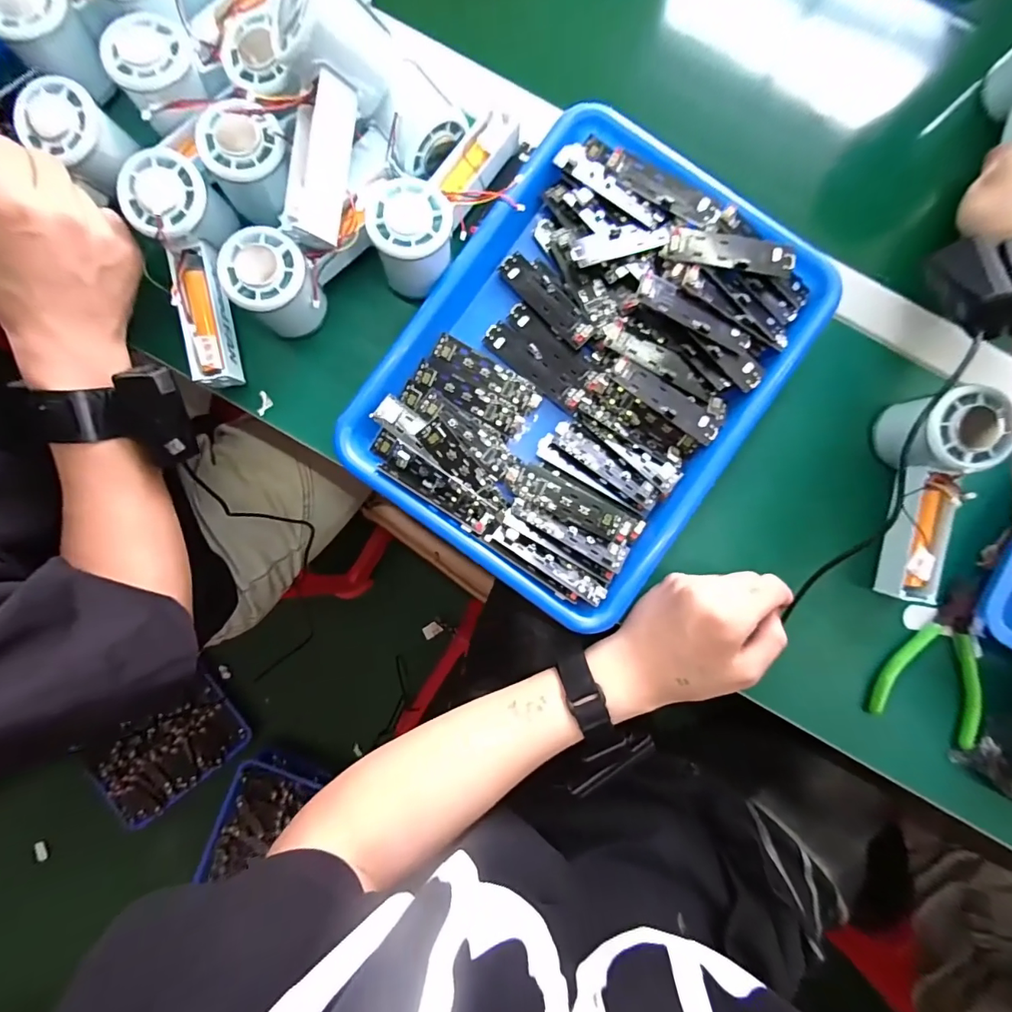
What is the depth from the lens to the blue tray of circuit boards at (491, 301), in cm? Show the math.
Edges: (717, 181), (457, 551)
True size across the view ~ 34.2 cm
Size in pixels = sqrt((717 - 457)**2 + (551 - 181)**2) = 452 px
Focal length ~ 470 px
Depth = focal length * true size / size in pixels = 470 * 34.2 / 452 = 35.6 cm
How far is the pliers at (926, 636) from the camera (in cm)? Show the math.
Edges: (967, 583), (967, 750)
True size across the view ~ 12.8 cm
Size in pixels = 750 - 583 = 167 px
Depth = focal length * true size / size in pixels = 470 * 12.8 / 167 = 36.0 cm
